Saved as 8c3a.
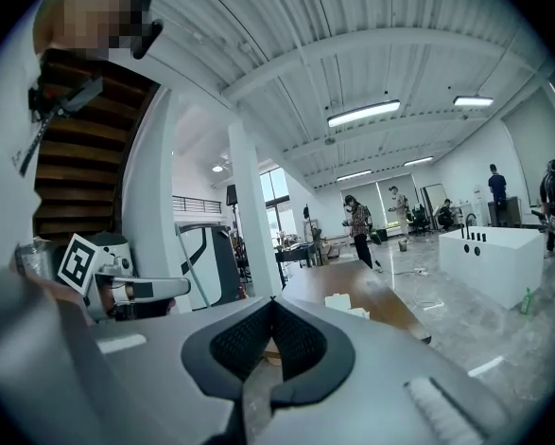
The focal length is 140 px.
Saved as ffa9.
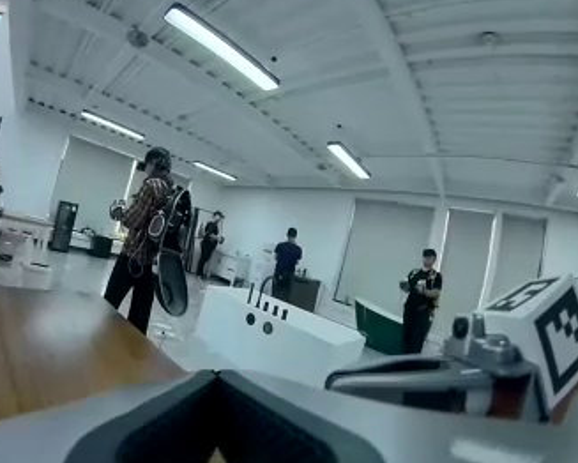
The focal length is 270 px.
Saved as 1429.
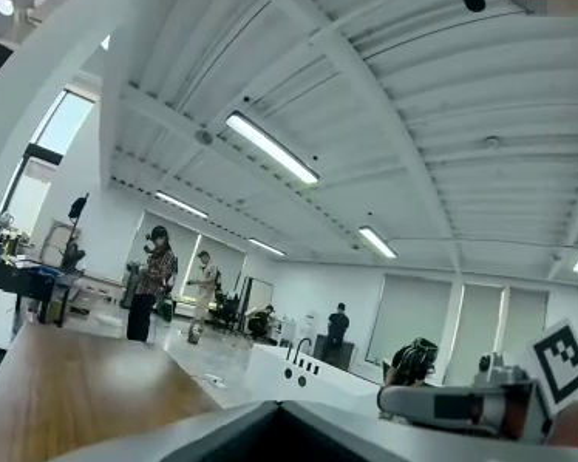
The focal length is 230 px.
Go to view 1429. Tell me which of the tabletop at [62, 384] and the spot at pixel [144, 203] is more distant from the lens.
That would be the spot at pixel [144, 203].
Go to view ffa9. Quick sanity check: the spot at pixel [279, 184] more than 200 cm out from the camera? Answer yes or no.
yes
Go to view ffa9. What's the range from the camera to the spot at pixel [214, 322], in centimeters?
Depth: 245.5 cm.
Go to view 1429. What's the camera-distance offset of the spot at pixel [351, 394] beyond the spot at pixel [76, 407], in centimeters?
Around 131.0 cm deeper.
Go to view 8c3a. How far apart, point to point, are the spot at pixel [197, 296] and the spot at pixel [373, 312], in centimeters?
I get 137.5 cm.
